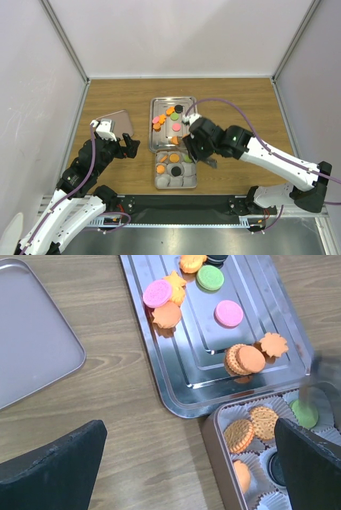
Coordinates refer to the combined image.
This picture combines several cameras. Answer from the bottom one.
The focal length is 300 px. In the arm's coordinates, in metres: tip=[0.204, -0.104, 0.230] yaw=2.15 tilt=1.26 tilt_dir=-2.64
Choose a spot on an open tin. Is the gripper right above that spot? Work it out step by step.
Open tin: at (214, 450)
Where the gripper would land: (145, 473)
Error right in the picture ≈ 0.081 m
Error up in the picture ≈ 0.027 m
Picture right, in the arm's axes = (cos(yaw), sin(yaw)) = (cos(2.15), sin(2.15)) = (-0.547, 0.837)
Picture up, in the arm's axes = (-sin(yaw), cos(yaw)) = (-0.837, -0.547)
Move = error right · picture right + error up · picture up = 0.081 · (-0.547, 0.837) + 0.027 · (-0.837, -0.547) = (-0.067, 0.053) m
New position = tip + move = (0.204, -0.104) + (-0.067, 0.053) = (0.137, -0.051) m
Length of the move = √((-0.067)² + 0.053²) = 0.085 m
Lined up (within 0.02 m)? 0.085 ≥ 0.02, so no
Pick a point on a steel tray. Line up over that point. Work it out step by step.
Steel tray: at (135, 297)
Where the gripper would land: (145, 473)
Error right in the picture ≈ -0.028 m
Error up in the picture ≈ 0.243 m
Picture right, in the arm's axes = (cos(yaw), sin(yaw)) = (cos(2.15), sin(2.15)) = (-0.547, 0.837)
Picture up, in the arm's axes = (-sin(yaw), cos(yaw)) = (-0.837, -0.547)
Move = error right · picture right + error up · picture up = -0.028 · (-0.547, 0.837) + 0.243 · (-0.837, -0.547) = (-0.188, -0.156) m
New position = tip + move = (0.204, -0.104) + (-0.188, -0.156) = (0.016, -0.260) m
Length of the move = √((-0.188)² + (-0.156)²) = 0.244 m
Already lined up (within 0.02 m)? 0.244 ≥ 0.02, so no
